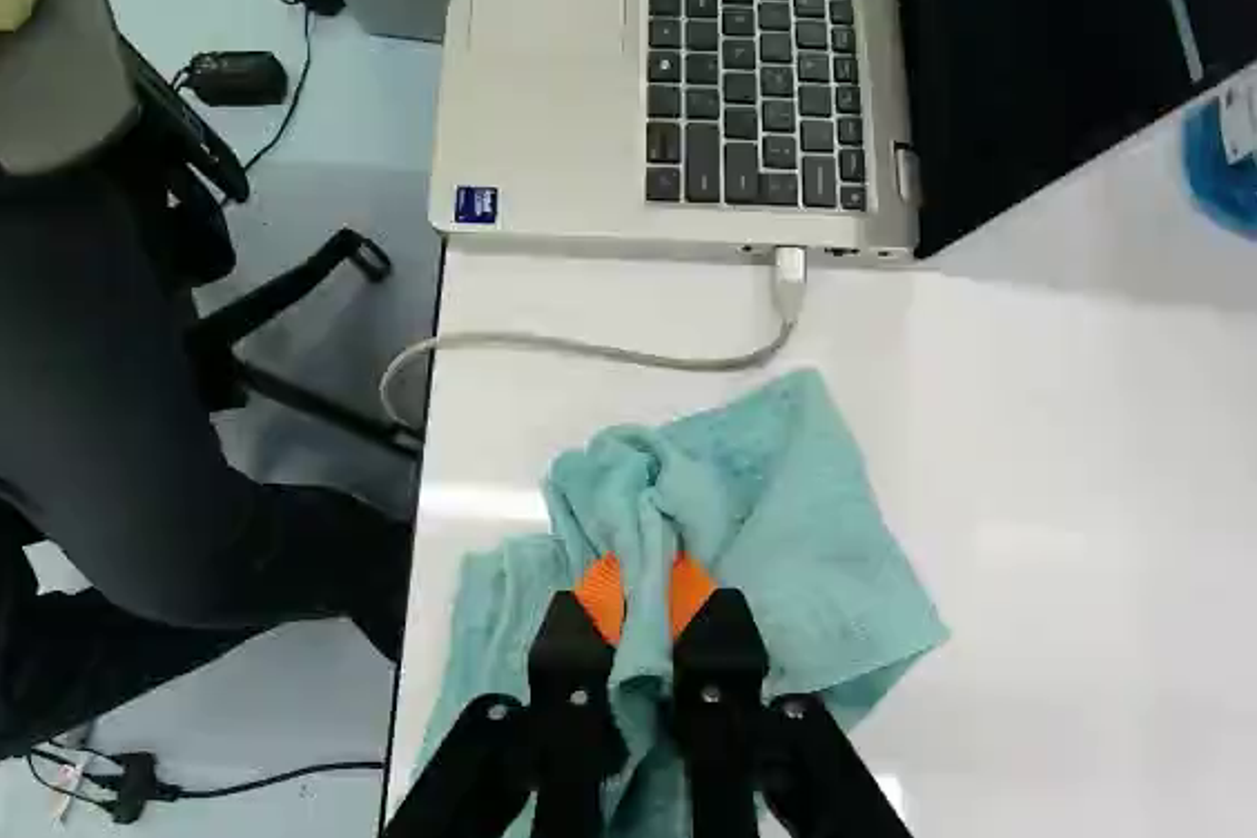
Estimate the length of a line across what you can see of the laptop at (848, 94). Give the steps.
True span ~ 28.5 cm
Edges: (440, 94), (1197, 94)
Span in pixels = 1197 - 440 = 757 px
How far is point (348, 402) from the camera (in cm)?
102.2
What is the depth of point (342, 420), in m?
0.925
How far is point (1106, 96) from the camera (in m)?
0.180
